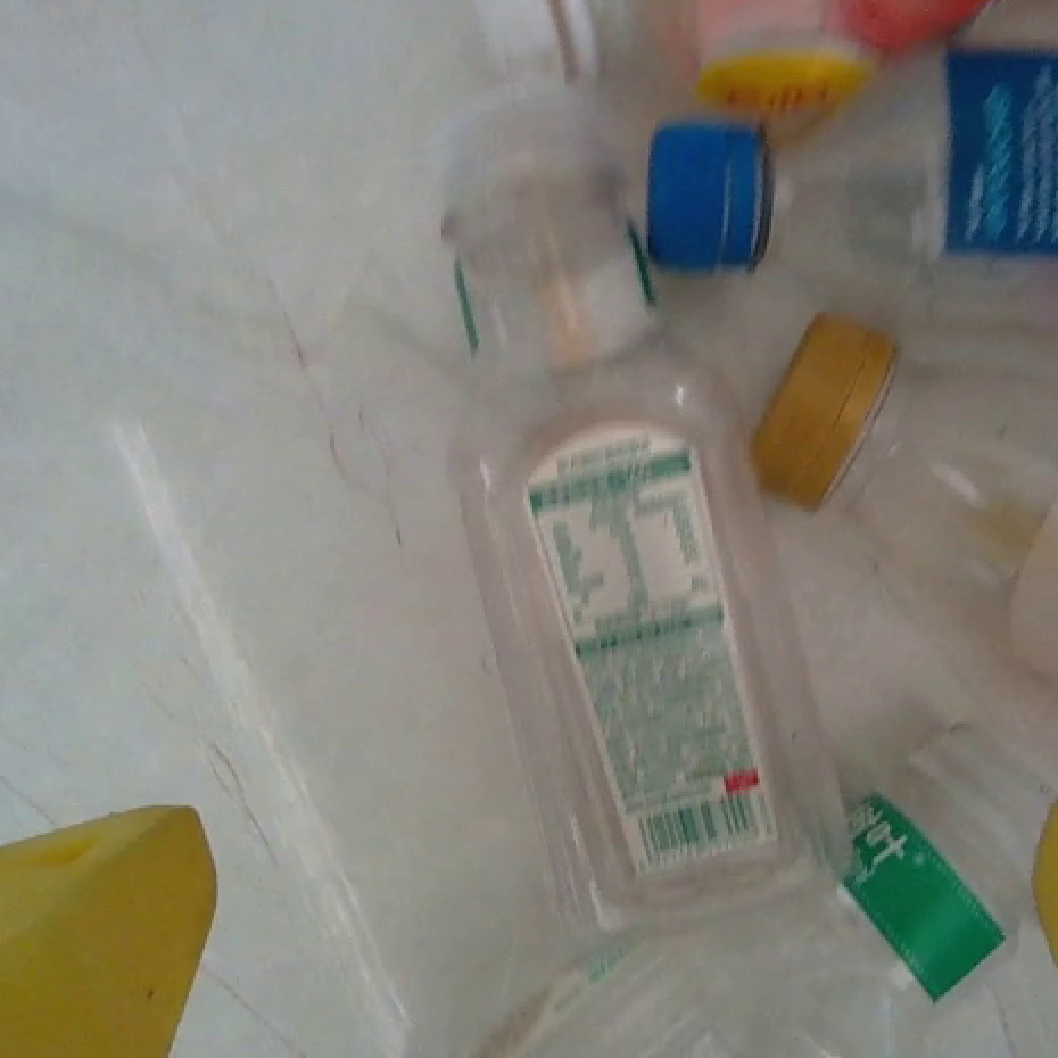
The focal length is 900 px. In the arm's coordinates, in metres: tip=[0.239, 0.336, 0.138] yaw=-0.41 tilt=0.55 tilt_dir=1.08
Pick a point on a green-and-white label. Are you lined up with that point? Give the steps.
Green-and-white label: at (631, 674)
Where the gripper would land: (603, 749)
Gap right in the image ~ 0.004 m
Gap up in the image ~ 0.013 m
Image right, in the arm's axes = (cos(yaw), sin(yaw)) = (cos(-0.41), sin(-0.41)) = (0.917, -0.399)
Image up, in the arm's axes = (-sin(yaw), cos(yaw)) = (0.399, 0.917)
Move = gap right * image right + gap up * image up = 0.004 * (0.917, -0.399) + 0.013 * (0.399, 0.917) = (0.009, 0.010) m
Goal = tip + move = (0.239, 0.336) + (0.009, 0.010) = (0.248, 0.346) m
Length of the move = sqrt(0.009**2 + 0.010**2) = 0.013 m
Lined up (within 0.02 m)? 0.013 < 0.02, so yes
